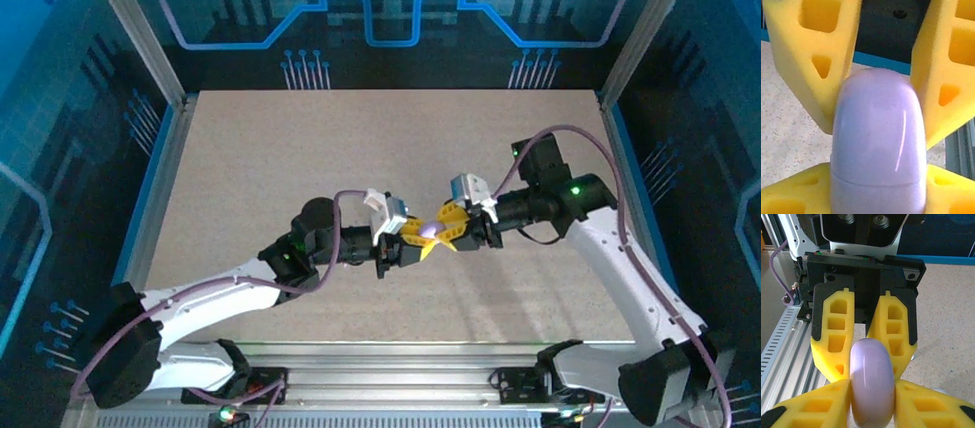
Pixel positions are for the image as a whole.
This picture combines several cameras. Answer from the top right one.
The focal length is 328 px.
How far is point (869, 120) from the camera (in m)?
0.064
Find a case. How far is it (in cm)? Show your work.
Position in the image: (877, 157)
Opposite edges: (830, 167), (926, 167)
Size in pixels = 926 - 830 = 96 px
Physical size ≈ 1.9 cm
Depth = focal length × physical size / size in pixels = 328 × 1.9 / 96 = 6.5 cm
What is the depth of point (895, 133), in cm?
6.3
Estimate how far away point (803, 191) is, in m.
0.070
